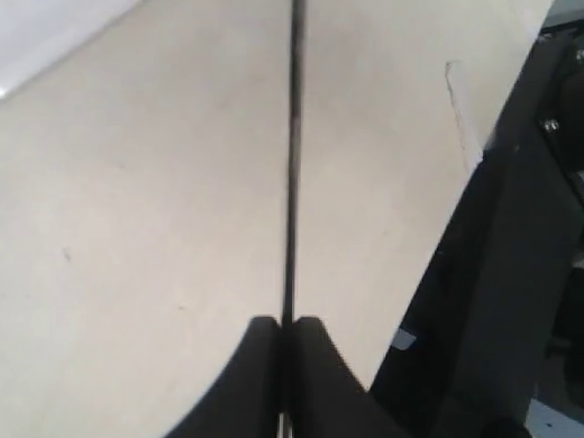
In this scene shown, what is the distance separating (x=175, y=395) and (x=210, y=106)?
12.2 cm

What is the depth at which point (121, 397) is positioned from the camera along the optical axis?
0.688ft

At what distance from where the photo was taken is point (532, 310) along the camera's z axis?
397 mm

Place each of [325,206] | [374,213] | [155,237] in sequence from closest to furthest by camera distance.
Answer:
[155,237] < [325,206] < [374,213]

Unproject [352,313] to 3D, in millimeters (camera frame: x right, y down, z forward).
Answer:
(31, 49, 289)

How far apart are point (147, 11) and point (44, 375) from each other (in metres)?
0.14

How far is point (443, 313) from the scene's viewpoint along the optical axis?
37.1 cm

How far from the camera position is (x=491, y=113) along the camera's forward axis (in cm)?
38.3

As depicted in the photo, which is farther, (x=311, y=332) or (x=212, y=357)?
(x=212, y=357)

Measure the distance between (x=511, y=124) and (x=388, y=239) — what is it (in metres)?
0.14

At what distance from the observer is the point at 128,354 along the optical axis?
0.696 feet

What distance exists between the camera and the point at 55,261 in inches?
7.74

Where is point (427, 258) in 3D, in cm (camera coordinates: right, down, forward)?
(8.0, 2.4, 33.0)

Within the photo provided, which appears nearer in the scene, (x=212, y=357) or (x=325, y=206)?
(x=212, y=357)

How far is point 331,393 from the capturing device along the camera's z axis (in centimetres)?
8.5

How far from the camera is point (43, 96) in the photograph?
0.643ft

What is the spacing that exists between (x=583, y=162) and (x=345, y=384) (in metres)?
0.36

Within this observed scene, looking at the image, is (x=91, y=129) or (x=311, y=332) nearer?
(x=311, y=332)

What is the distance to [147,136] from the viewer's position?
221 mm

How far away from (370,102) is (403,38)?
2.06 inches

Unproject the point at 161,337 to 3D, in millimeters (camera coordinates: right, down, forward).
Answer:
(-52, 47, 221)

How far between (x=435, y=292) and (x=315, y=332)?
0.28 meters

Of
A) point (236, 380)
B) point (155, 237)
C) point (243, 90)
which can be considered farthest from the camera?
point (243, 90)
